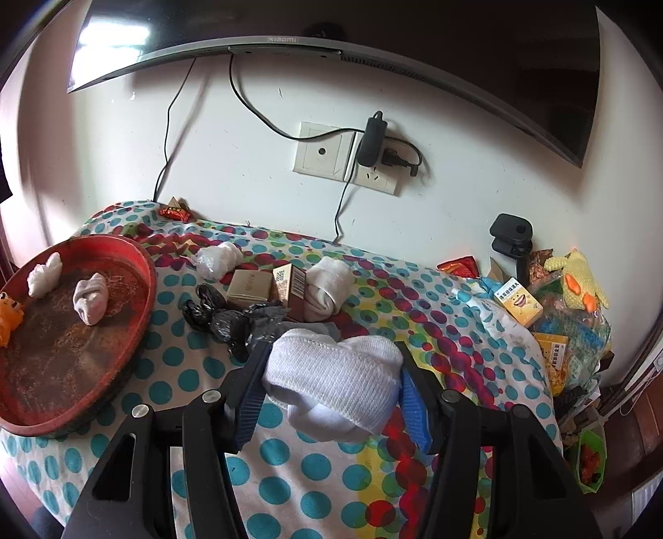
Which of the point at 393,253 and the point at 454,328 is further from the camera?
the point at 393,253

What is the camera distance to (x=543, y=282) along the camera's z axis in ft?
1.189

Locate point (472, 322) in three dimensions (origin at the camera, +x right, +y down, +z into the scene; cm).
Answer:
(22.3, 6.4, 35.5)

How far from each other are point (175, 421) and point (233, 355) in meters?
0.144

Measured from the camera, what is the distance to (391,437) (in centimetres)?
19.9

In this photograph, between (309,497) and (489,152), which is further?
(489,152)

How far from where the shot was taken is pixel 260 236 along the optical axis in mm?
425

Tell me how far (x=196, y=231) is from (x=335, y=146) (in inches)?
10.66

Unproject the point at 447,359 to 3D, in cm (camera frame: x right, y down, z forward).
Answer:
(14.7, 9.8, 28.7)

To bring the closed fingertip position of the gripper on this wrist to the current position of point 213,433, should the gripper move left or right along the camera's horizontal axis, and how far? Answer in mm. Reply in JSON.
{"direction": "left", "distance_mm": 38}

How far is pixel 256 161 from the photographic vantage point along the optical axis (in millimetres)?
380

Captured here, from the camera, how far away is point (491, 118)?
295 mm

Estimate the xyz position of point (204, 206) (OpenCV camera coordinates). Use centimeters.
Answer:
(-24.2, -14.5, 43.2)

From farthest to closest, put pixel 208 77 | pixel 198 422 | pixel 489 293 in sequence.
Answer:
pixel 489 293, pixel 208 77, pixel 198 422

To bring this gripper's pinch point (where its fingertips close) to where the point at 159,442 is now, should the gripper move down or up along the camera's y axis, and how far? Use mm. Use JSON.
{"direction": "down", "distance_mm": 18}

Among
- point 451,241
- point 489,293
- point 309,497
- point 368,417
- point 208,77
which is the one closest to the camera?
point 368,417

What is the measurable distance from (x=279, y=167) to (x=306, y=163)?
0.049 m

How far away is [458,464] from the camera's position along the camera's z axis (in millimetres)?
48

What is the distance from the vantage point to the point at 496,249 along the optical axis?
39.7 centimetres

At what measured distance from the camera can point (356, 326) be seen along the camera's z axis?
1.012 ft

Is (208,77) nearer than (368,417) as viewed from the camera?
No

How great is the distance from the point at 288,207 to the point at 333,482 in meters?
0.403

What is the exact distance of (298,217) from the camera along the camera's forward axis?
437mm

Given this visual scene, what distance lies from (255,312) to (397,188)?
31.0 centimetres

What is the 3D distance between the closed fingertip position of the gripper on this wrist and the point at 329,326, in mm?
140

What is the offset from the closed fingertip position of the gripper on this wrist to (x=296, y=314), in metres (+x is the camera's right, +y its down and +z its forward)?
(-0.036, -0.002, 0.136)

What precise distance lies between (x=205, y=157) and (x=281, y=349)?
1.380 feet
